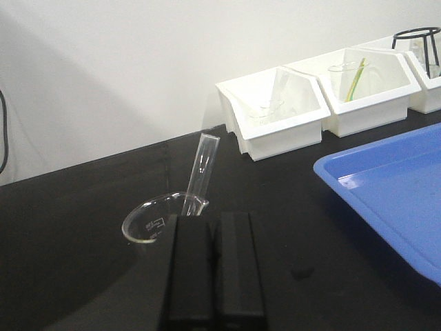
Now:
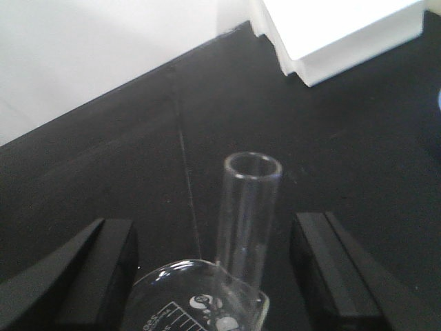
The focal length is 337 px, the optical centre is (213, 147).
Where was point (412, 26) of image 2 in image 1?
[314, 135]
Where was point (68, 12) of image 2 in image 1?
[105, 94]
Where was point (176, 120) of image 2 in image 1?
[165, 173]
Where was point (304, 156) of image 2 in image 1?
[245, 193]
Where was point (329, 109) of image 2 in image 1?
[264, 172]
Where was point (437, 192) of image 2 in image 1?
[308, 209]
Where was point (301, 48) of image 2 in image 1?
[250, 134]
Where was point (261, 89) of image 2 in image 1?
[226, 160]
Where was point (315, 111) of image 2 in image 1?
[255, 173]
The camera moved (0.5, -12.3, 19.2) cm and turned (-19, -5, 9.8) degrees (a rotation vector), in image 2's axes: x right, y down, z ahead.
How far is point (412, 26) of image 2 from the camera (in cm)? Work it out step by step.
In image 1: (314, 135)
Lens distortion: small
With the camera's turn undone = (314, 135) rotated by (19, 5, -9.8) degrees = (343, -7)
Disparity in x = 343 - 412 = -69 px
Pixels from centre = 343 - 213 = 130 px
Depth = (focal length * move right - pixels from centre * move ahead) / disparity = (337 * 0.5 - 130 * 19.2) / (-69) = (168.5 - 2496) / (-69) = -2327.5 / (-69) = 33.7 cm
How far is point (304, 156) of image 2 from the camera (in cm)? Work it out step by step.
In image 1: (245, 193)
Lens distortion: small
With the camera's turn undone = (245, 193) rotated by (19, 5, -9.8) degrees = (274, 71)
Disparity in y = 71 - 156 = -85 px
Pixels from centre = 71 - 147 = -76 px
Depth = (focal length * move down - pixels from centre * move ahead) / disparity = (337 * (-12.3) - (-76) * 19.2) / (-85) = (-4145.1 - (-1459.2)) / (-85) = -2685.9 / (-85) = 31.6 cm
